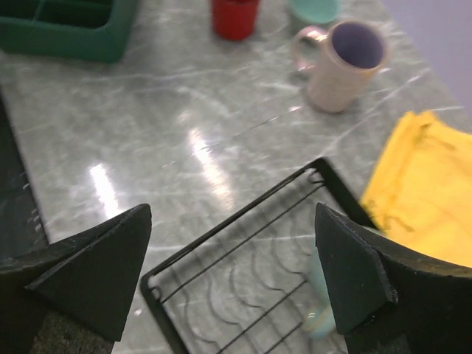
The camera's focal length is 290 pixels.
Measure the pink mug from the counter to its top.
I'd say 116 millimeters.

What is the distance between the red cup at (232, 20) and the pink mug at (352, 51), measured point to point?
They're about 199 millimeters apart.

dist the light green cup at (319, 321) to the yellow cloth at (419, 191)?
About 240 millimeters, straight-line.

